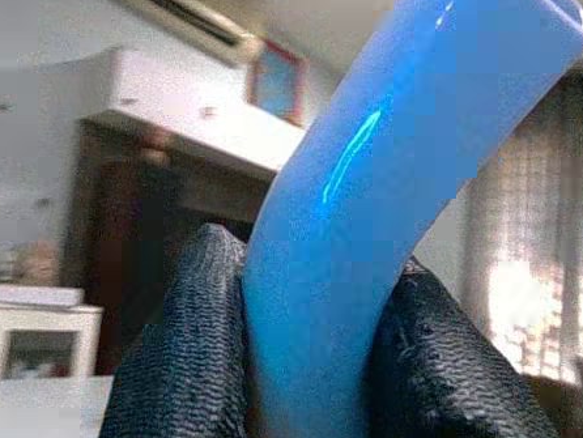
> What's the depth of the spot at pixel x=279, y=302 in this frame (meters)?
0.071
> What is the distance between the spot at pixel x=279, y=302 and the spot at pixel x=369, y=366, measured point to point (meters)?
0.016
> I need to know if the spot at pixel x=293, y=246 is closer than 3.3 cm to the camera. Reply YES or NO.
NO
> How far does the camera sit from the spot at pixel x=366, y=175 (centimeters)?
7.1
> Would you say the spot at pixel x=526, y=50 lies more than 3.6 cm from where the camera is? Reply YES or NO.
YES
